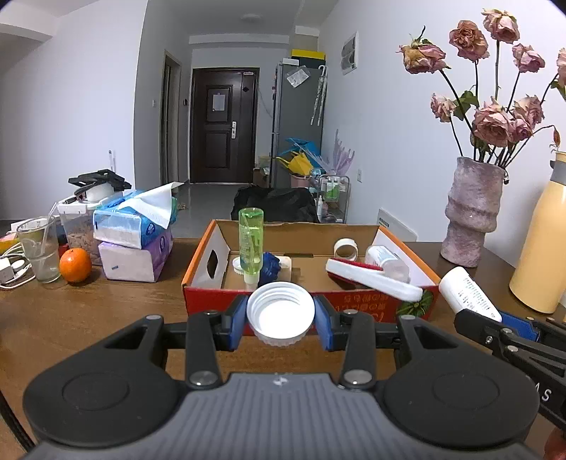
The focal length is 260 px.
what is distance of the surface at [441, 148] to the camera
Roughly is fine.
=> 91 cm
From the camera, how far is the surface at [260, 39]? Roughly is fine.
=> 344 cm
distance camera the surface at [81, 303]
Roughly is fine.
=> 31 cm
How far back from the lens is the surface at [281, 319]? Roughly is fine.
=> 13 cm
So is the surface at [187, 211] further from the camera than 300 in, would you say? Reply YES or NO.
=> NO
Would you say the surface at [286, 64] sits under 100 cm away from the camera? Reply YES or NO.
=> NO
